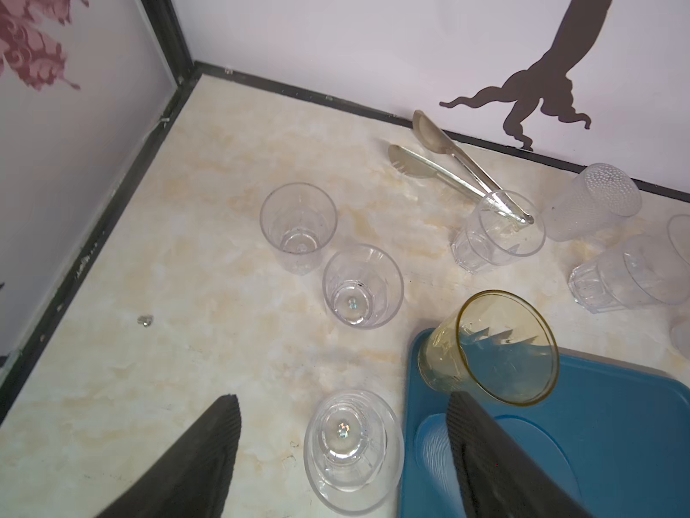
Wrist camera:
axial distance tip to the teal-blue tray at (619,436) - 14.6cm
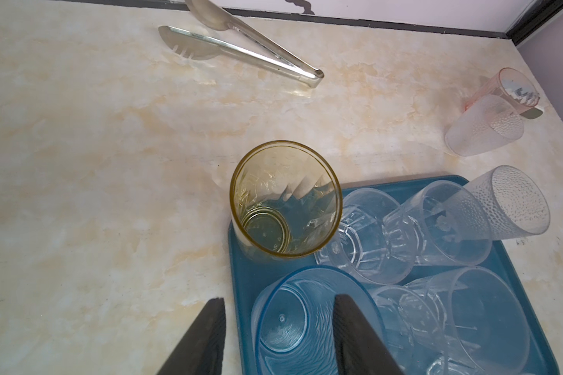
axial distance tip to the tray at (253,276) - 14.4cm
